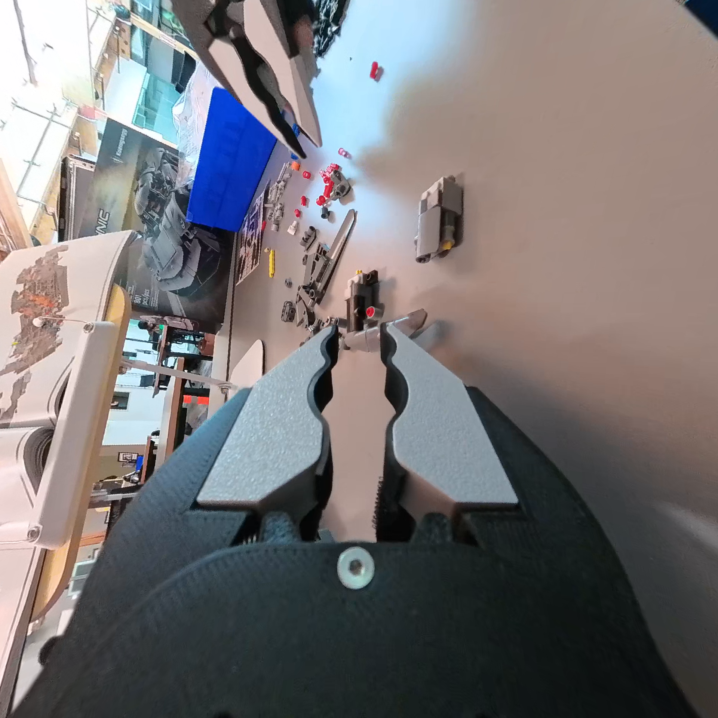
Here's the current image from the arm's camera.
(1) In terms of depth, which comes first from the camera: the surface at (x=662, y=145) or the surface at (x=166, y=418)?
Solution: the surface at (x=662, y=145)
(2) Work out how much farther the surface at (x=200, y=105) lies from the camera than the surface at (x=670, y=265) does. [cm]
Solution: roughly 45.3 centimeters
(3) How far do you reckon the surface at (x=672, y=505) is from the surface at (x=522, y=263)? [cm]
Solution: roughly 9.2 centimeters
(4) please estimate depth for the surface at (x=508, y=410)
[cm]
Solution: roughly 12.1 centimeters
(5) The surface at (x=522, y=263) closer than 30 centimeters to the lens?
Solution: yes
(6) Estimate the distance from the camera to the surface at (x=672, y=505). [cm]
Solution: roughly 8.1 centimeters
